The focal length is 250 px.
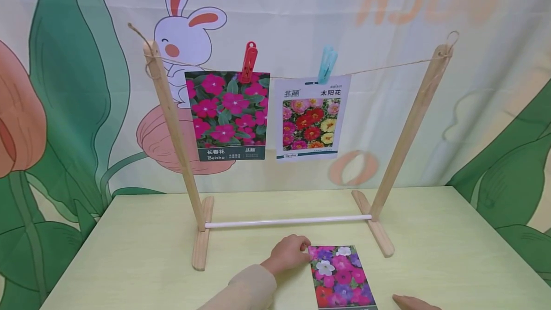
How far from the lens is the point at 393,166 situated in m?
0.514

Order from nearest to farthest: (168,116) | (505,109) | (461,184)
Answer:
1. (168,116)
2. (505,109)
3. (461,184)

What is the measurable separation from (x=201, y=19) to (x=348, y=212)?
1.917ft

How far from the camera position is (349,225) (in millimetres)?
616

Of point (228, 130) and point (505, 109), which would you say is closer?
point (228, 130)

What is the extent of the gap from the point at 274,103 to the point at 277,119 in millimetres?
29

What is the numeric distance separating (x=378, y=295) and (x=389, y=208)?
0.278 m

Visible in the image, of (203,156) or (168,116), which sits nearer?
(168,116)

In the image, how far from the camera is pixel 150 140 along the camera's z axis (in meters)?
0.570

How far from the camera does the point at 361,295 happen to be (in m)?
0.482

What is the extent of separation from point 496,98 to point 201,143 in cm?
66.3

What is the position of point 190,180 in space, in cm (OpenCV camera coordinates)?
(-16.0, 5.5, 47.3)

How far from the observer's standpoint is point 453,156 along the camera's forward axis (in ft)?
2.246

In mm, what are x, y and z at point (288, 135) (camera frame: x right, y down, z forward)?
(23, -37, 420)

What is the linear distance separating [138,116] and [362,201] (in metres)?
0.605

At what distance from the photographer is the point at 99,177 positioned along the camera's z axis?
63.4 cm

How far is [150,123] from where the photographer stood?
54.0cm

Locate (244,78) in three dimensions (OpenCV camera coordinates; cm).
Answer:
(-4.2, -11.5, 33.7)

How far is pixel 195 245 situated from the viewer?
554mm

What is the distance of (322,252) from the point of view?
0.557 metres

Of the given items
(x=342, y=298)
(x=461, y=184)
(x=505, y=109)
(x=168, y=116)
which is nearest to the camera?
(x=168, y=116)

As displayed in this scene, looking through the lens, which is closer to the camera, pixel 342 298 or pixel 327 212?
pixel 342 298

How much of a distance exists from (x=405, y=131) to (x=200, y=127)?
0.366m
